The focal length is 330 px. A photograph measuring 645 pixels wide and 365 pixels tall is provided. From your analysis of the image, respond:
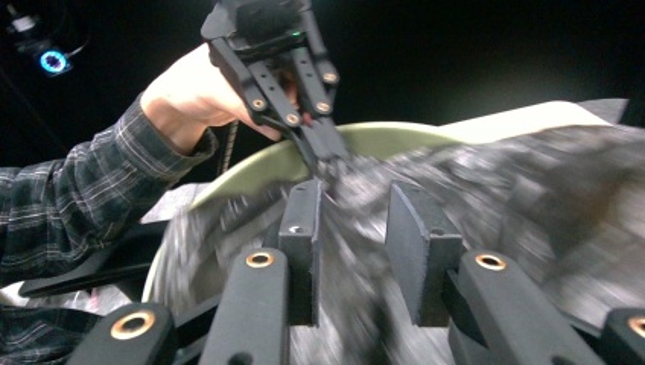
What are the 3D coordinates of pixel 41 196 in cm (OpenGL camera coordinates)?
(-32.2, -1.5, -37.8)

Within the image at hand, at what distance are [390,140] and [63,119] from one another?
1.20 m

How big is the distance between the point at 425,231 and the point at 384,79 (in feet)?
3.79

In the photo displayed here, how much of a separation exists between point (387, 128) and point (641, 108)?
1538mm

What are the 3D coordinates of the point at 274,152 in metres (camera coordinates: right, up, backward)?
(-0.035, 0.023, -0.246)

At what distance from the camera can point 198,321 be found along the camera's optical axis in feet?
0.21

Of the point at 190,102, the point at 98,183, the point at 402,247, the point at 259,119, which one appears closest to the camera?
the point at 402,247

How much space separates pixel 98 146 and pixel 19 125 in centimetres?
91.7

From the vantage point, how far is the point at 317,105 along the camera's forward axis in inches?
8.04

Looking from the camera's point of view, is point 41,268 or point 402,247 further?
point 41,268

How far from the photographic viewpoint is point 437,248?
7.5 centimetres

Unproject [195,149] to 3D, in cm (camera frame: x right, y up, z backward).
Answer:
(-12.8, 3.4, -33.5)

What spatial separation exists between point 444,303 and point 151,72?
1.23 meters

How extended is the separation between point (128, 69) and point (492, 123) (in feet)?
3.56

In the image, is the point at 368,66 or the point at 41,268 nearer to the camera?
the point at 41,268

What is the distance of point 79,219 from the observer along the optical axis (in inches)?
15.29

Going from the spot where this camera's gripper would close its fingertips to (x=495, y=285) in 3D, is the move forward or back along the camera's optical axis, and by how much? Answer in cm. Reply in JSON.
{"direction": "back", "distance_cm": 4.9}

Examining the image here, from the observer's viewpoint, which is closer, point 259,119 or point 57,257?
point 259,119

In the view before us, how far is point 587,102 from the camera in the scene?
1318mm

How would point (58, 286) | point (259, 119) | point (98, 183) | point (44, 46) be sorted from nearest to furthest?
point (259, 119) → point (98, 183) → point (58, 286) → point (44, 46)

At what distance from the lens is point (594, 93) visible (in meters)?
1.29

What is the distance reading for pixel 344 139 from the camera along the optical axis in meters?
0.25

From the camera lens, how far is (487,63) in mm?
1157

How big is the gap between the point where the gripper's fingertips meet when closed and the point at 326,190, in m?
0.07

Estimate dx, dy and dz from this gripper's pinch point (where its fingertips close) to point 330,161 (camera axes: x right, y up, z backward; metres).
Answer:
(-0.003, 0.021, -0.077)

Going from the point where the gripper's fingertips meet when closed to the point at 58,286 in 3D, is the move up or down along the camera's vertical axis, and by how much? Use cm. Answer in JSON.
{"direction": "down", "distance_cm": 13.1}

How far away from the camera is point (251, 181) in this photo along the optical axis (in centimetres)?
24.1
